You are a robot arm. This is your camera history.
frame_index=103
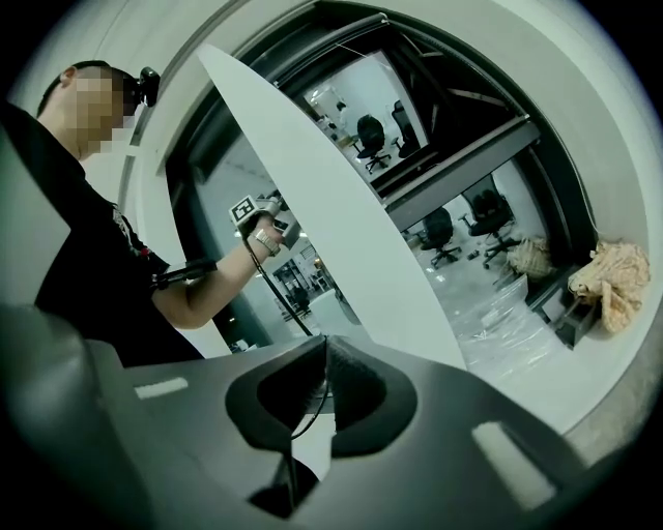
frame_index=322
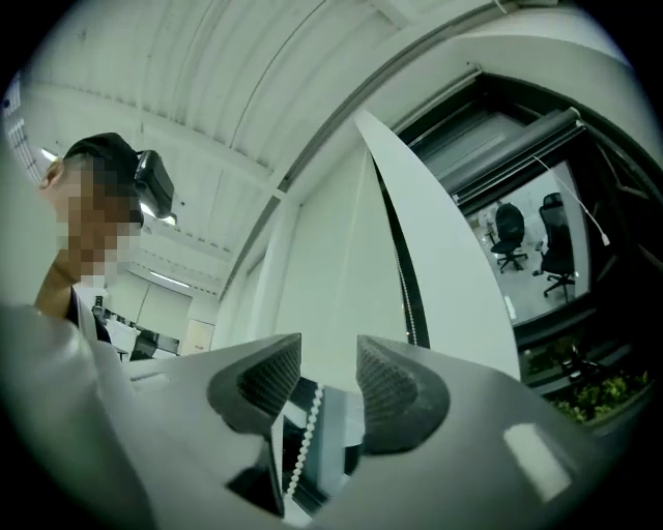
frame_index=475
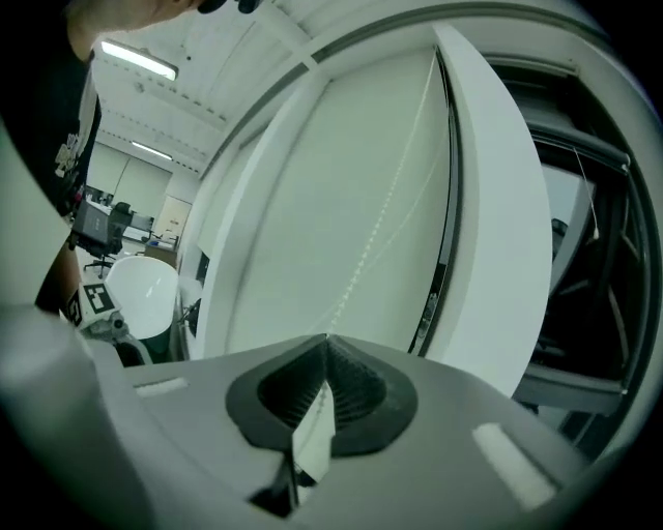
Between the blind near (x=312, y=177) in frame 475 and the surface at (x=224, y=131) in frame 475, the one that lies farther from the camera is the surface at (x=224, y=131) in frame 475.
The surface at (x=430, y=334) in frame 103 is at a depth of 15 centimetres.
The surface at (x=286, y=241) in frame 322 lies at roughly 103 centimetres from the camera.
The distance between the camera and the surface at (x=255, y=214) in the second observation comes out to 149 centimetres.
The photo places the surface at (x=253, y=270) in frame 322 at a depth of 211 centimetres.
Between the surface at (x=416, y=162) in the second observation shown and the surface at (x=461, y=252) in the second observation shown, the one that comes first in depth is the surface at (x=461, y=252) in the second observation shown.
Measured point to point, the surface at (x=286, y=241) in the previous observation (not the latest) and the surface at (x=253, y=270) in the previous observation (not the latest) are 138 centimetres apart.
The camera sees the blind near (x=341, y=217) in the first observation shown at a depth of 17 centimetres.
